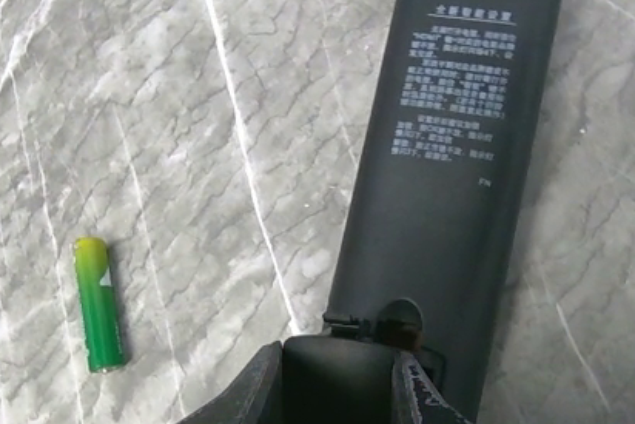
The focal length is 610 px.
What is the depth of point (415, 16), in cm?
17.0
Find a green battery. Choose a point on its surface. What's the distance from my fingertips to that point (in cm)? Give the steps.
Where the fingertips would meet: pixel (345, 365), depth ≈ 14.9 cm
Green battery: pixel (102, 335), depth ≈ 18.8 cm
Forward = object depth − fingertip depth = 18.8 − 14.9 = 3.9 cm
Right of the fingertips ≈ -7.8 cm
Down from the fingertips ≈ -0.5 cm
Total distance = √(forward² + right² + down²) = √(3.9² + (-7.8)² + (-0.5)²) = 8.7 cm
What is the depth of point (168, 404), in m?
0.188
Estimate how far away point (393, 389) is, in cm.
13.0
